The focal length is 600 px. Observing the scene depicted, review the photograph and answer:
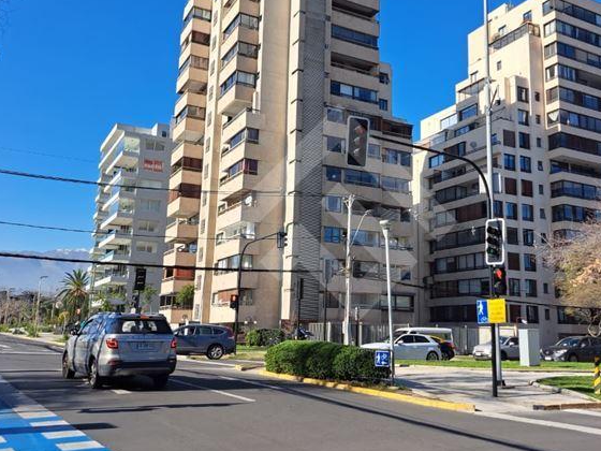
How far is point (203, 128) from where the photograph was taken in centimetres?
6310

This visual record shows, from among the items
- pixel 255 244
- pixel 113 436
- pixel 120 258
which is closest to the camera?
pixel 113 436

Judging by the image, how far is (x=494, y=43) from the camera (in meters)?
68.7

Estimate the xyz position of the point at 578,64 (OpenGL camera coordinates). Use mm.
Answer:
(30788, 17759, -64163)

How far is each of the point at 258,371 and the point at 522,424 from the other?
13.2 meters

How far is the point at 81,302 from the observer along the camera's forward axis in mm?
76673

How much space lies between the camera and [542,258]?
57525 mm

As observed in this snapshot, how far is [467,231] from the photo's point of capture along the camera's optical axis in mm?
63405

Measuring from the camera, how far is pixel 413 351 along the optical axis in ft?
107

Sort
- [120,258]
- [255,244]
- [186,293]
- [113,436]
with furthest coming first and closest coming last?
[120,258]
[186,293]
[255,244]
[113,436]

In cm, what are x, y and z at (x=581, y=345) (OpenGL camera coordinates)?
(1726, -736, -3607)

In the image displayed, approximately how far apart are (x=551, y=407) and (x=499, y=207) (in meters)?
47.8

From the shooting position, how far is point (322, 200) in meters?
50.4

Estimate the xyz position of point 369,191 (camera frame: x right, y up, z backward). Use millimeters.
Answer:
(6122, 2999, -52600)

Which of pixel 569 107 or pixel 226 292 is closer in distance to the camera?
pixel 226 292

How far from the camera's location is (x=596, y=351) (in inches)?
1422

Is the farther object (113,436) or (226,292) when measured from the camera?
(226,292)

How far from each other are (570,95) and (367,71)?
23.9 metres

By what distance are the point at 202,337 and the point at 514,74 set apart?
162 feet

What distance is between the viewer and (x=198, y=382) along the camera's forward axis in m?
17.6

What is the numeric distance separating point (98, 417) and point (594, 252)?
30.8 meters

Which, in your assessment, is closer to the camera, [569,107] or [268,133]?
[268,133]

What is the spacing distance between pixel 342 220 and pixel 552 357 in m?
20.3
